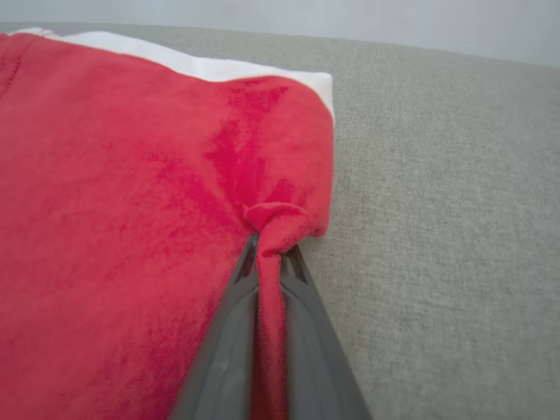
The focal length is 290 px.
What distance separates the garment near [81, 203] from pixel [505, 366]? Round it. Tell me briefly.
Between the garment near [81, 203] and pixel [505, 366], the distance is 0.17 m.
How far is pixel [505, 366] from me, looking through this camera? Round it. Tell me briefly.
Looking through the camera, pixel [505, 366] is about 0.09 m away.
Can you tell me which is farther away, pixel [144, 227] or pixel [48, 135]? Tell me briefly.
Of the two, pixel [144, 227] and pixel [48, 135], the farther is pixel [48, 135].
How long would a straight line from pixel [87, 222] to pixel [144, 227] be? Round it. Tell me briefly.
As the crow flies, pixel [87, 222] to pixel [144, 227] is 0.02 m.
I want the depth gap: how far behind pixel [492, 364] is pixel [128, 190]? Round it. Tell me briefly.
Measured from the camera, pixel [128, 190] sits behind pixel [492, 364] by 0.03 m.
